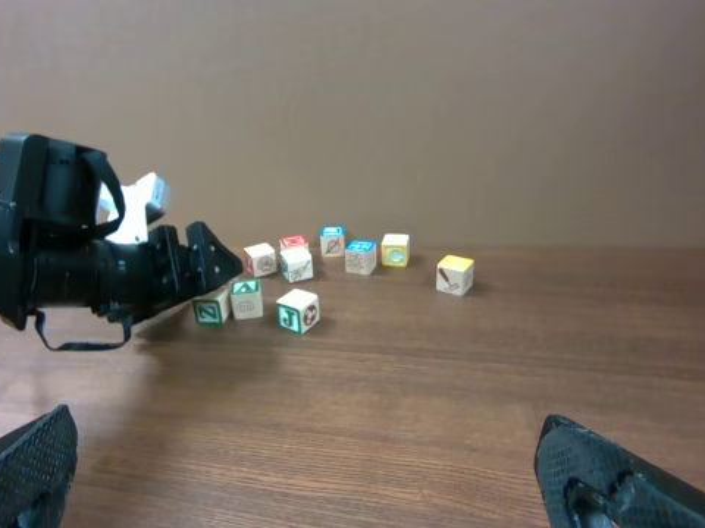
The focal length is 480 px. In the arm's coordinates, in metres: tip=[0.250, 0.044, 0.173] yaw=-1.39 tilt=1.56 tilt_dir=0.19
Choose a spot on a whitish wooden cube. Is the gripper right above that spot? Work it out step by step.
Whitish wooden cube: pixel (297, 307)
Spot straight below the gripper: below the picture
Error right in the picture ≈ -0.026 m
Error up in the picture ≈ 0.322 m
Picture right, in the arm's axes = (cos(yaw), sin(yaw)) = (cos(-1.39), sin(-1.39)) = (0.180, -0.984)
Picture up, in the arm's axes = (-sin(yaw), cos(yaw)) = (0.984, 0.180)
Move = error right × picture right + error up × picture up = -0.026 × (0.180, -0.984) + 0.322 × (0.984, 0.180) = (0.312, 0.084) m
Target = tip + move = (0.250, 0.044) + (0.312, 0.084) = (0.562, 0.128) m
Length of the move = √(0.312² + 0.084²) = 0.323 m
Lined up (within 0.02 m)? 0.323 ≥ 0.02, so no
